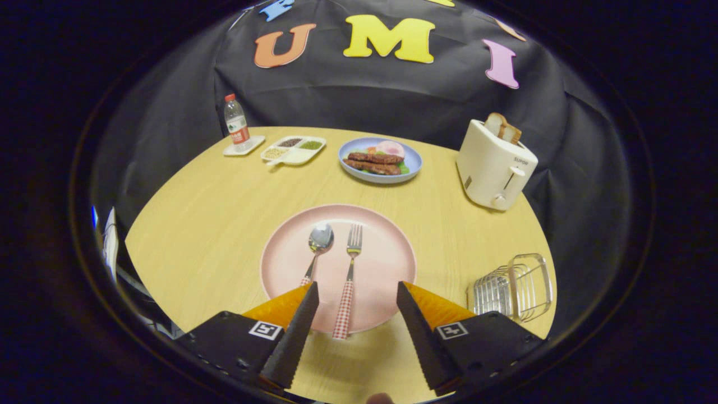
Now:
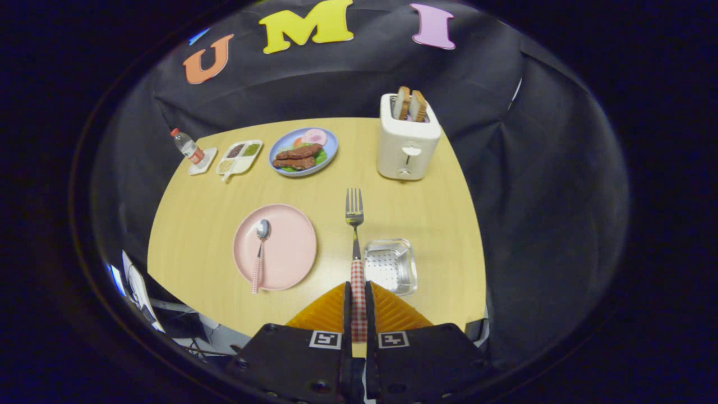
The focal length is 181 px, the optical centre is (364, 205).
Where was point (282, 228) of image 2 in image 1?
[351, 240]
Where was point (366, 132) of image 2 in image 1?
[442, 158]
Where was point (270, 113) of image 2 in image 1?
[333, 120]
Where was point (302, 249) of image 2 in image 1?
[385, 274]
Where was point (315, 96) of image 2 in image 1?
[387, 114]
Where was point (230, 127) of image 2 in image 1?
[282, 124]
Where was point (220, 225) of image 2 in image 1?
[245, 217]
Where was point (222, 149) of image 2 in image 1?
[272, 139]
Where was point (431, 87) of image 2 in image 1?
hidden
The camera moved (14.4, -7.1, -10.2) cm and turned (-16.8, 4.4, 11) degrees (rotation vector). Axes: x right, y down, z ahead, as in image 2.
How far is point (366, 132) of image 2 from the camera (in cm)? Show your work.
In image 1: (442, 158)
Lens distortion: too large to triangulate
Depth by eye ≈ 53.3 cm
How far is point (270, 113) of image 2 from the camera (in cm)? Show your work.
In image 1: (333, 120)
Lens distortion: too large to triangulate
Depth by eye ≈ 59.0 cm
